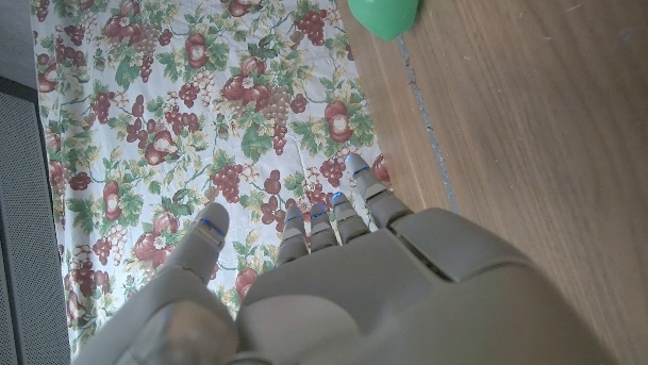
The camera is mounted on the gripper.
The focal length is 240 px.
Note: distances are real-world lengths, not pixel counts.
The straight-line distance between pixel (400, 140) and pixel (591, 52) is 11.7 in.
Of pixel (332, 32) and pixel (400, 140), the one sitting further away is pixel (332, 32).
Comparing how far pixel (40, 15) and pixel (244, 285) are from the camera, the nearer is pixel (244, 285).
The distance between the lens and pixel (591, 52) is 4.8 in.
